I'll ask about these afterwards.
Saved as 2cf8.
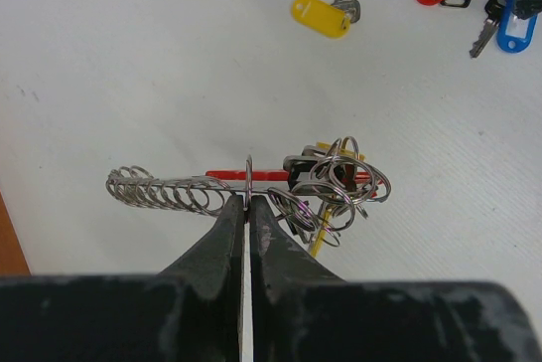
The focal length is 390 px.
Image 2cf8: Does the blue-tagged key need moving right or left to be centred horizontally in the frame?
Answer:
Left
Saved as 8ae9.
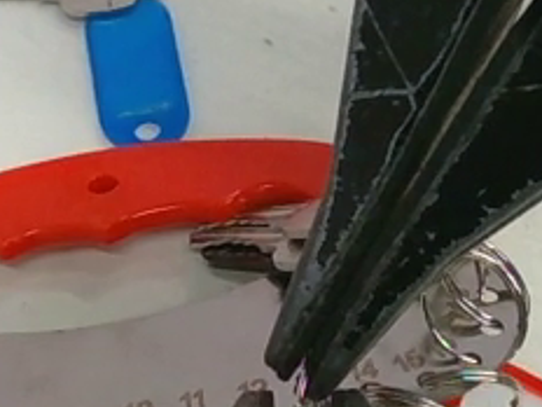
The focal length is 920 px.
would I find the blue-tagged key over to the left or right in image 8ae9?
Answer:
Left
